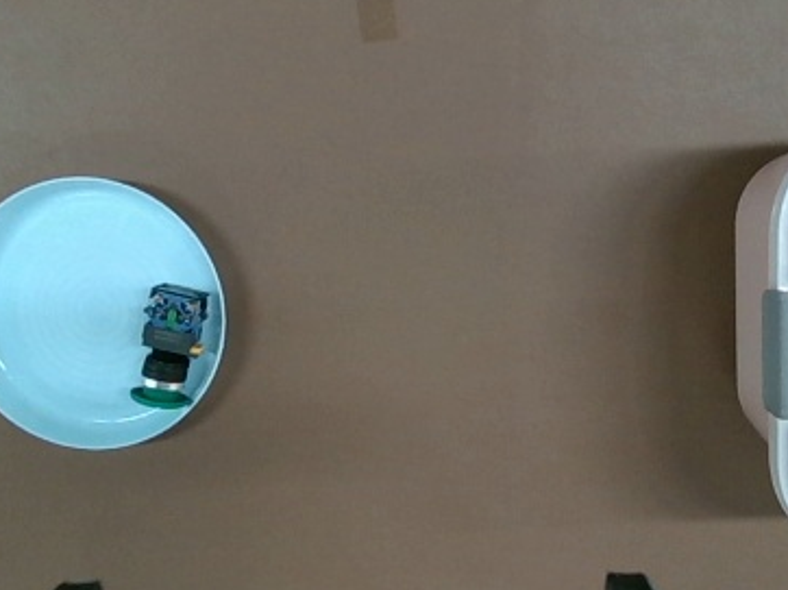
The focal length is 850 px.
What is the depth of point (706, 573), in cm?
59.5
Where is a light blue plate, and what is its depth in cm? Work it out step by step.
Position in the image: (62, 264)
Edges: (88, 179), (88, 447)
Apparent size = 447 − 179 = 268 px
Real size ≈ 18.3 cm
Distance = focal length × real size ÷ apparent size = 850 × 18.3 ÷ 268 = 58.0 cm
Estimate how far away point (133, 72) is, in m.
0.558
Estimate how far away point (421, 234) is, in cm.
56.7
